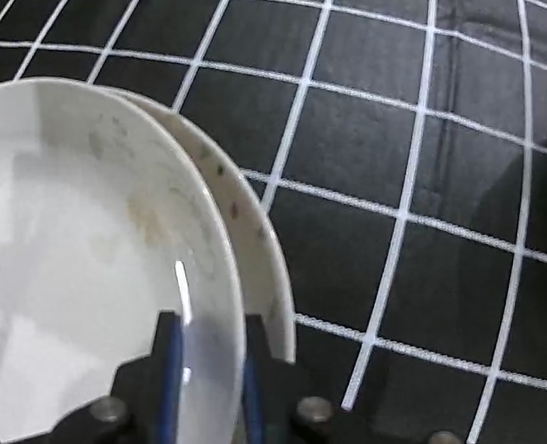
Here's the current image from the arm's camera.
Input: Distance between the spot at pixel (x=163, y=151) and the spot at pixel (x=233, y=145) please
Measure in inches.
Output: 2.1 in.
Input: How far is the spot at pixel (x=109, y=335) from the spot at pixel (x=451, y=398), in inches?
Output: 4.7 in.
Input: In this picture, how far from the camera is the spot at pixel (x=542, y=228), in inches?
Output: 5.9 in.
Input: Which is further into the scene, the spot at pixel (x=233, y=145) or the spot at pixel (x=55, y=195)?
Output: The spot at pixel (x=233, y=145).
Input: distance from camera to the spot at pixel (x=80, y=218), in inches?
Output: 5.5 in.
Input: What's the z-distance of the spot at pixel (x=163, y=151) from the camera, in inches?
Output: 4.8 in.
